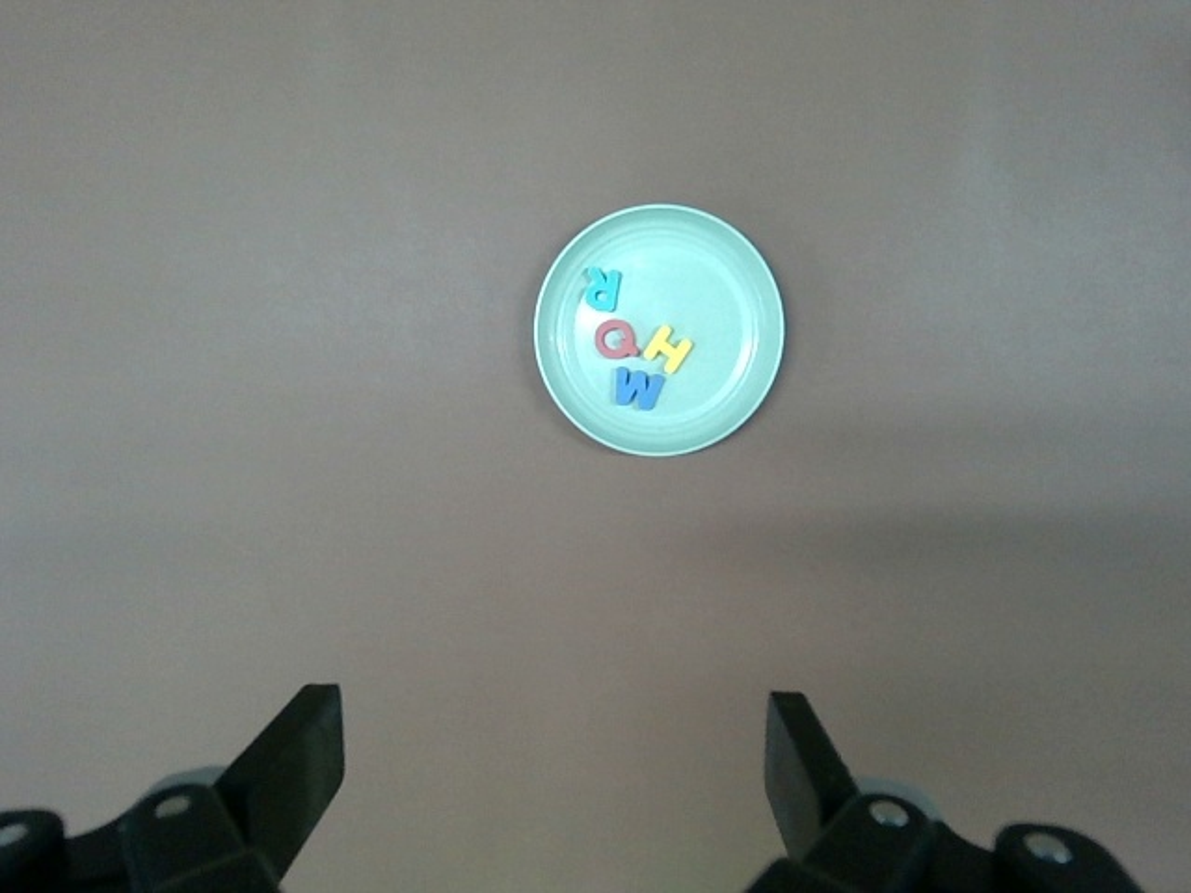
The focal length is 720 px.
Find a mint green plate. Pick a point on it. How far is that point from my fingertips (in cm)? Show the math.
Where the fingertips would meet: at (556, 727), depth: about 16.4 cm
Mint green plate: at (696, 278), depth: about 58.8 cm
Ahead = object depth - fingertip depth = 58.8 - 16.4 = 42.4 cm
Right of the fingertips: about 8.8 cm
Down from the fingertips: about -20.6 cm
Distance = sqrt(ahead^2 + right^2 + down^2) = sqrt(42.4^2 + 8.8^2 + (-20.6)^2) = 48.0 cm
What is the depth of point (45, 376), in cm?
63.6
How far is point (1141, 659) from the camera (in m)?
0.620
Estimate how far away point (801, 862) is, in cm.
9.0
